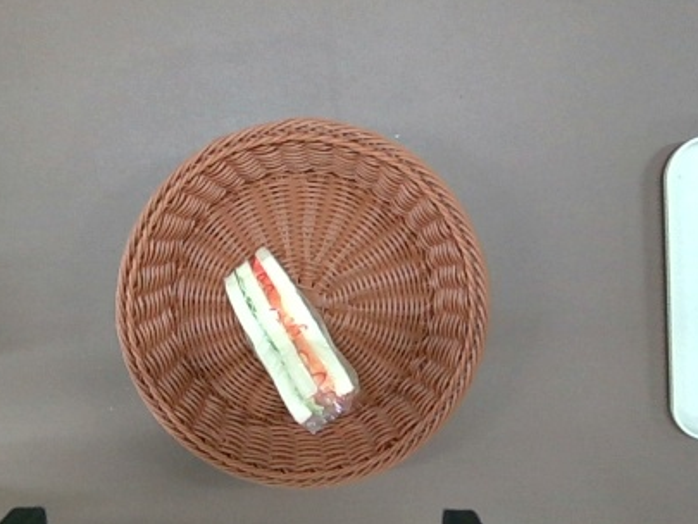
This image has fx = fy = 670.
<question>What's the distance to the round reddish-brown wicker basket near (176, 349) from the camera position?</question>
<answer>about 55.7 centimetres</answer>
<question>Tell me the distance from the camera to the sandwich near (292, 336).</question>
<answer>about 49.0 centimetres</answer>
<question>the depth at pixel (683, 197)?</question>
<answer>about 59.8 centimetres</answer>
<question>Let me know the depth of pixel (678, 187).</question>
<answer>about 59.7 centimetres</answer>
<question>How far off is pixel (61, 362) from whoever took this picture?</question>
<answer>about 56.7 centimetres</answer>
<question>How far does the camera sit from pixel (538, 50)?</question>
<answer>about 58.1 centimetres</answer>
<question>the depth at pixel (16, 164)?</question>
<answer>about 55.3 centimetres</answer>
